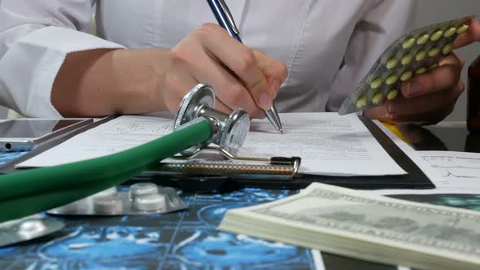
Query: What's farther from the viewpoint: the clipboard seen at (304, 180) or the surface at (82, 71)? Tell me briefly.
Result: Farther: the surface at (82, 71)
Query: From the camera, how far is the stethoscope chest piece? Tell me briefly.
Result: The stethoscope chest piece sits about 46.2 centimetres away.
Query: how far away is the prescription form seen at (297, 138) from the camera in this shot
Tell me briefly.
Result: Its depth is about 53.6 centimetres.
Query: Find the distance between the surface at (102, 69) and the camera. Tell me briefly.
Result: Its depth is about 65.0 centimetres.
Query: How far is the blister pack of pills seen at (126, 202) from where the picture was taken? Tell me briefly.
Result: Its depth is about 38.4 centimetres.
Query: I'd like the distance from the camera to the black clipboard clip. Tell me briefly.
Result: 42.3 centimetres or so.
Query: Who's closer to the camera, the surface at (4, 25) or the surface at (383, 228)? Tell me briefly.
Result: The surface at (383, 228) is the nearer one.
